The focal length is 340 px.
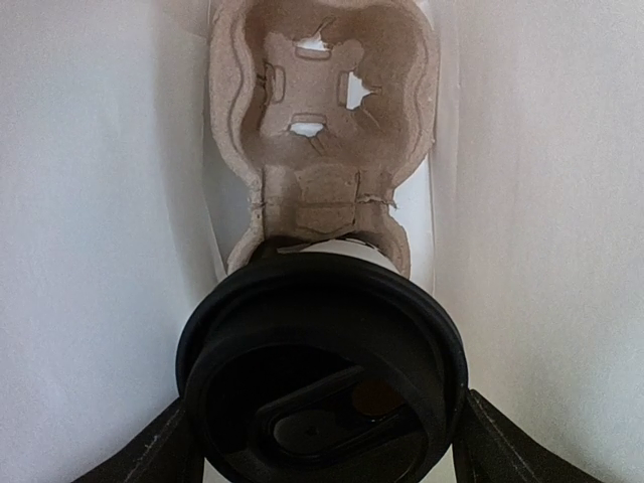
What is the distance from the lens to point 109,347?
0.175m

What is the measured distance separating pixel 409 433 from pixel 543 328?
4.41 inches

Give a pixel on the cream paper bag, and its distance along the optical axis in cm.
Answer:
[91,201], 15.6 cm

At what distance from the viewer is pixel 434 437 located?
67 millimetres

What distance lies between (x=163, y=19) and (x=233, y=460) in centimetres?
20.0

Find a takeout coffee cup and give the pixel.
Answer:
[337, 248]

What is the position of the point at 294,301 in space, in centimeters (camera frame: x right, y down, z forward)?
(-0.7, 1.4, 7.6)

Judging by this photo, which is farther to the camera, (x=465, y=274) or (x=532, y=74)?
(x=465, y=274)

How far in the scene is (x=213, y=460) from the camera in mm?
60

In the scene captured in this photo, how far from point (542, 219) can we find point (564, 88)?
0.061 m

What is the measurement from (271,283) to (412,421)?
49 millimetres

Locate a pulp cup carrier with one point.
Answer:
[322, 91]

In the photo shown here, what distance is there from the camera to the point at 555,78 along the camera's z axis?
0.116 m

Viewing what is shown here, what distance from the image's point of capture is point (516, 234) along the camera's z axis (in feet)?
0.494

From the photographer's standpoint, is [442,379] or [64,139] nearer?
[442,379]

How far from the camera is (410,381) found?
0.065 metres

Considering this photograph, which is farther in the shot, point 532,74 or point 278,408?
point 532,74

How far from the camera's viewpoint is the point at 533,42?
0.120 m

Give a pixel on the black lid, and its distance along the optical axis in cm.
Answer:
(320, 342), 6.8 cm

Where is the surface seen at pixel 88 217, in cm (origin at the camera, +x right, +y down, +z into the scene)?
(-12.9, -1.2, 15.7)

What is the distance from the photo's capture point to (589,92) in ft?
0.343
